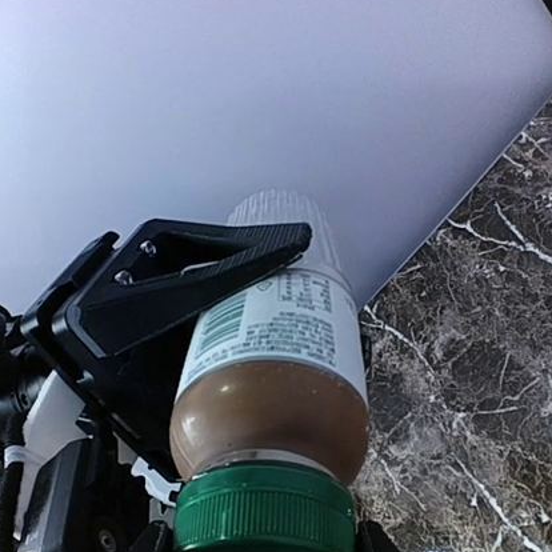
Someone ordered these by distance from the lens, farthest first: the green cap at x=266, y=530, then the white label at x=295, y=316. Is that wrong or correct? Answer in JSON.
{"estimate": "wrong"}

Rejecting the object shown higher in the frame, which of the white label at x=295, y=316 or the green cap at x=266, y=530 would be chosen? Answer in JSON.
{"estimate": "the green cap"}

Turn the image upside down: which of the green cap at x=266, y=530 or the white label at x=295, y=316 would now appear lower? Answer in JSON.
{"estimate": "the white label"}

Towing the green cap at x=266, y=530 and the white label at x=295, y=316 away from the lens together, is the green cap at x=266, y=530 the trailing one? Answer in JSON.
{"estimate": "yes"}

